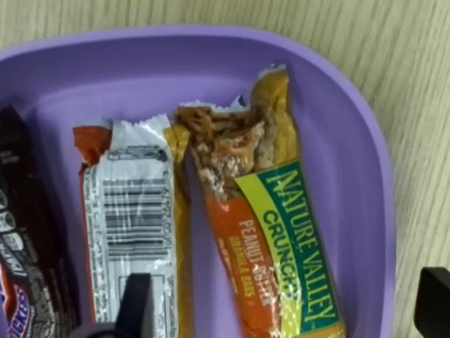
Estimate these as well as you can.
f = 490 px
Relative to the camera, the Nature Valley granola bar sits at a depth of 7.3 inches.
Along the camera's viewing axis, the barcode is 7.3 inches out.
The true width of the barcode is 0.9 inches.
